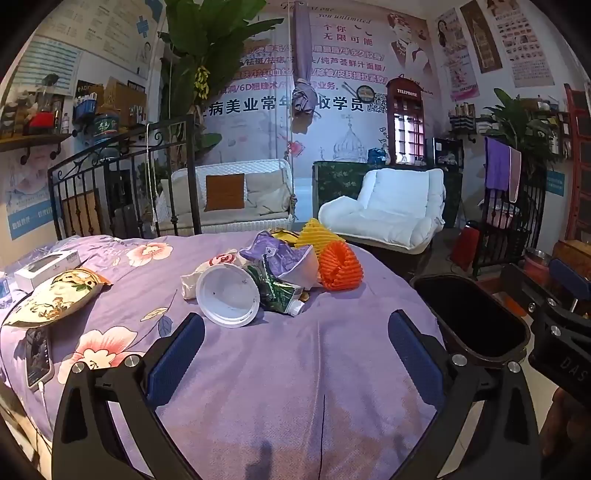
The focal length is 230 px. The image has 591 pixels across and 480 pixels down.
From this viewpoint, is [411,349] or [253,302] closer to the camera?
[411,349]

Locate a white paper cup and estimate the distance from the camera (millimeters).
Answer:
(227, 295), 321 millimeters

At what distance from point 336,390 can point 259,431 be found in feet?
0.284

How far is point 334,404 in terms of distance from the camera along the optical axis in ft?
0.578

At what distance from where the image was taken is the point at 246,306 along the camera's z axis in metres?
0.316

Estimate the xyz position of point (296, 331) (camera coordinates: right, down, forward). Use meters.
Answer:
(0.000, 0.110, 0.285)

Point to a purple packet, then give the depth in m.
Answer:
(281, 255), 0.376 m

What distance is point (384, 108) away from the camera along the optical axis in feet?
7.787

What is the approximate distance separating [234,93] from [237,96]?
0.188 ft

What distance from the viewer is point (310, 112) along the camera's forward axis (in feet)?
6.896

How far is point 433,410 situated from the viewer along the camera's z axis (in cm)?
14.5

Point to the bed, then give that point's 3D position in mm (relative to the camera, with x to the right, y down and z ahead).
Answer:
(259, 388), at (-38, 142, 196)

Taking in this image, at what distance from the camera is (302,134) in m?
2.488

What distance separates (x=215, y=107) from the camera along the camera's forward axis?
229.2cm

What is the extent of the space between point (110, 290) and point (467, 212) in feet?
10.557

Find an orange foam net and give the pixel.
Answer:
[340, 268]

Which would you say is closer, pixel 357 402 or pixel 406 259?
pixel 357 402

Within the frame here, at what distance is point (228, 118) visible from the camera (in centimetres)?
236.0

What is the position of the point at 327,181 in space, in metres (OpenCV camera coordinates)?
(0.319, -0.694, 2.303)

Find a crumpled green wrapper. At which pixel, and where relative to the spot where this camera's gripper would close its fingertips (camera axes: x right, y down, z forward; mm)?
(275, 288), offset (-32, 26, 206)

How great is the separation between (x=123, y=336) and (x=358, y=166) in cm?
240.5

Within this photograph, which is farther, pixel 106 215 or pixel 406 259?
pixel 406 259
